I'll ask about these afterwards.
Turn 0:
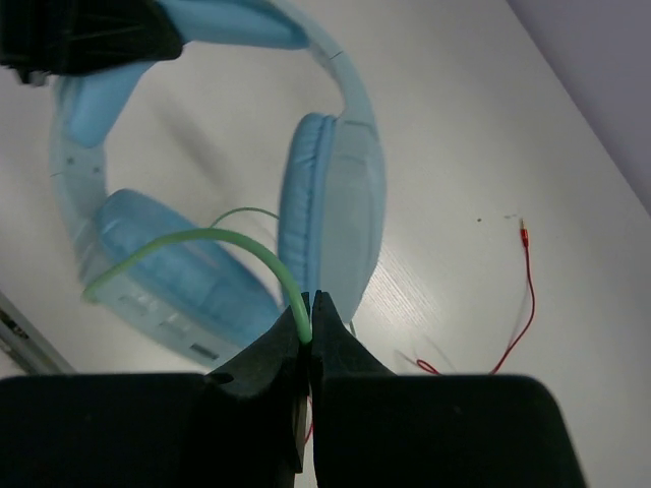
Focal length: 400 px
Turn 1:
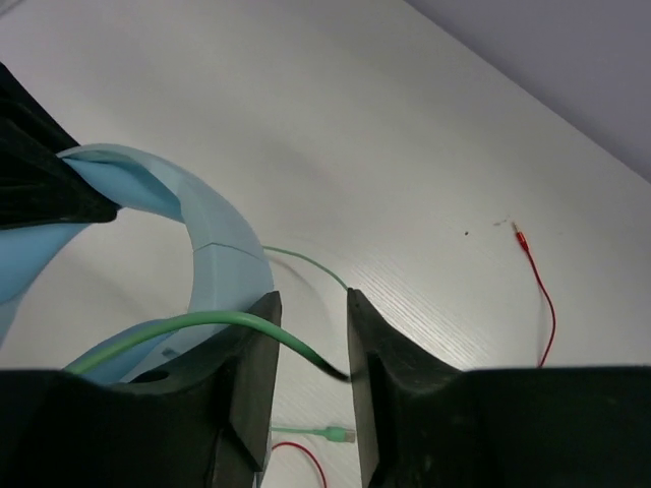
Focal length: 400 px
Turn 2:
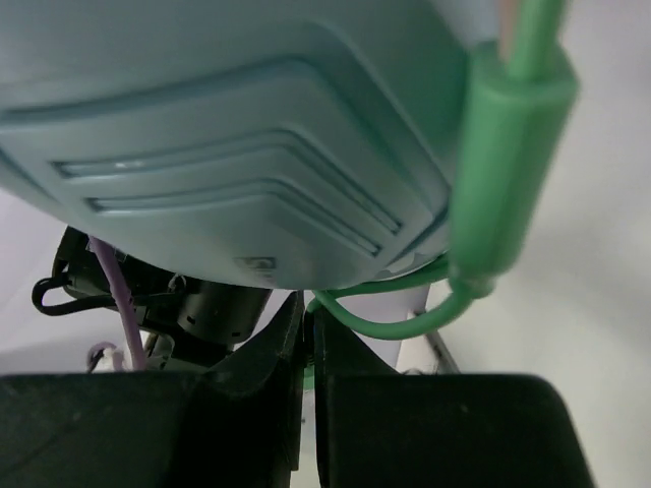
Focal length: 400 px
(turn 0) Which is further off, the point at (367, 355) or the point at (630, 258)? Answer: the point at (630, 258)
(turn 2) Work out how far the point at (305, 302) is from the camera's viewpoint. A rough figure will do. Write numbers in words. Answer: one hundred thirty-two millimetres
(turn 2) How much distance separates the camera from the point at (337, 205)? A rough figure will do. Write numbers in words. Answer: eighty-three millimetres
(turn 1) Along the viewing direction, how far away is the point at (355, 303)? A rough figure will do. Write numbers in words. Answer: one hundred twenty-nine millimetres
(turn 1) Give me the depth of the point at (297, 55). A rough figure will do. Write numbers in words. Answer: five hundred fifteen millimetres
